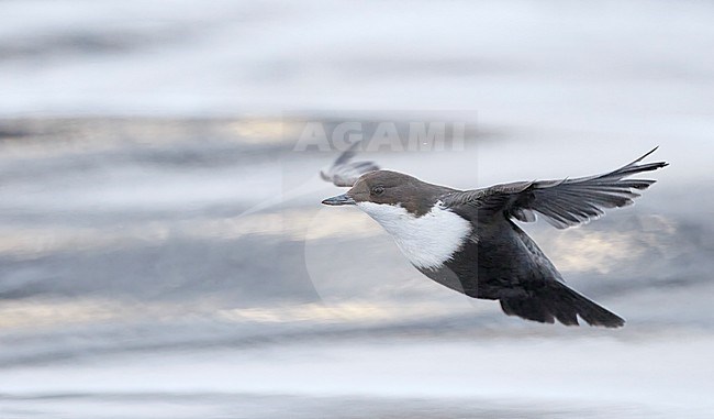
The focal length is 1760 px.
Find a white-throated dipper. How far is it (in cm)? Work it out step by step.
Position in the image: (490, 231)
Endpoints: (322, 201), (622, 320)
Span in pixels = sqrt((622 - 322)^2 + (320 - 201)^2) = 323 px
True span: about 17.0 cm
Distance from the camera = focal length * true span / span in pixels = 1760 * 17.0 / 323 = 92.6 cm
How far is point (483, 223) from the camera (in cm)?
92.3
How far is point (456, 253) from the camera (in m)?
0.92
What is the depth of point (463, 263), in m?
0.93
